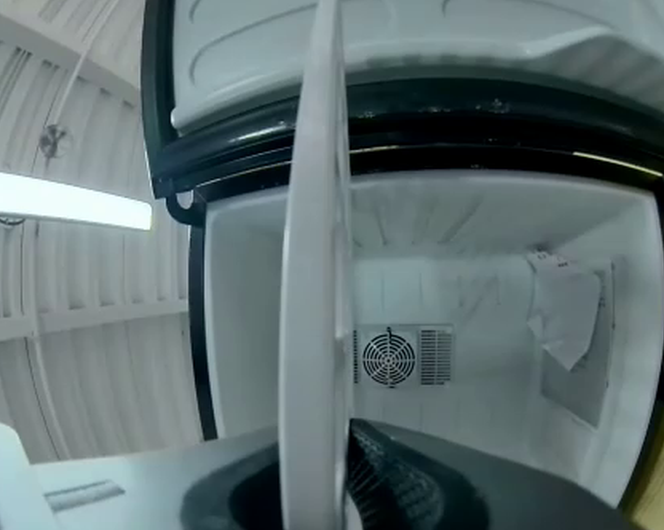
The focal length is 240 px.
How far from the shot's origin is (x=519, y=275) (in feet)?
0.735

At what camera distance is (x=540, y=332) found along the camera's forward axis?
0.206m

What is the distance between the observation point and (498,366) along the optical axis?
21.6 cm

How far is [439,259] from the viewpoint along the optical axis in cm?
24.5

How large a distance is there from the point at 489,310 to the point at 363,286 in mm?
142

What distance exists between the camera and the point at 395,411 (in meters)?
0.228

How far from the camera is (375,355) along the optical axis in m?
0.244

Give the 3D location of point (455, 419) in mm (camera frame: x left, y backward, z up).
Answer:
(-137, -213, -168)

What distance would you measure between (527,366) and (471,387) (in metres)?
0.070

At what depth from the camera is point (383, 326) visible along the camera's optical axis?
0.248 meters

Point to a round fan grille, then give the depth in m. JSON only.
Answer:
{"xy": [388, 358], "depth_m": 0.241}

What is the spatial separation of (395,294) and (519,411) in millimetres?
201

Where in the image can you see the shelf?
[318,297]

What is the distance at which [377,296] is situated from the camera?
25.4cm

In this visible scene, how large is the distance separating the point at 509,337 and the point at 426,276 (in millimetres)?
118

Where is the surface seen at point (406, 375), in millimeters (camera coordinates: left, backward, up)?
(-80, -234, -119)
